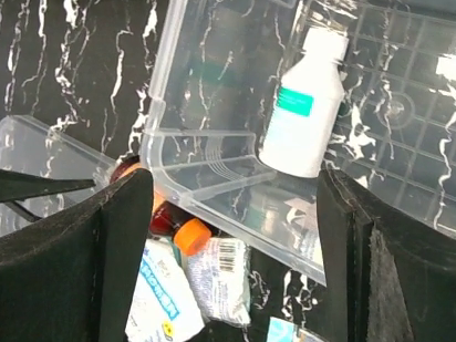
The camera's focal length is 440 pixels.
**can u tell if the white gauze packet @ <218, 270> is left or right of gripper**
left

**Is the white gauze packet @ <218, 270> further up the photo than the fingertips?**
no

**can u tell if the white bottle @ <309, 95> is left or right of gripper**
right

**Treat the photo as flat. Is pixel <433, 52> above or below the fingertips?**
above

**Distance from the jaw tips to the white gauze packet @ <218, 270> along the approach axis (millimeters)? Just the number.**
58

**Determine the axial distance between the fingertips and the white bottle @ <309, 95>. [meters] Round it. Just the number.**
0.12

